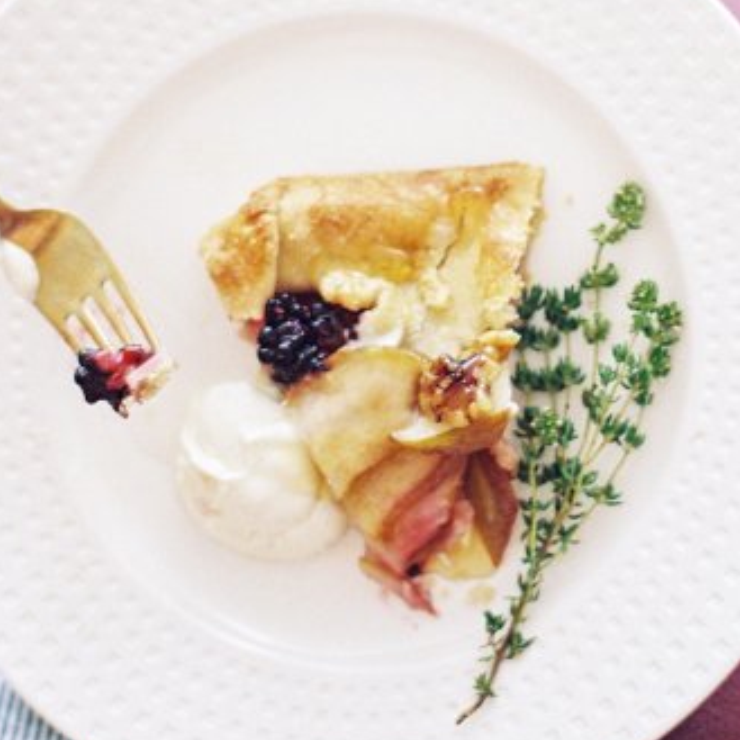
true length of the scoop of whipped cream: 5 centimetres
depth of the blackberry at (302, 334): 53 centimetres
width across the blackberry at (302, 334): 2 centimetres
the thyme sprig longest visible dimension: 13 centimetres
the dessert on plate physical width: 9 centimetres
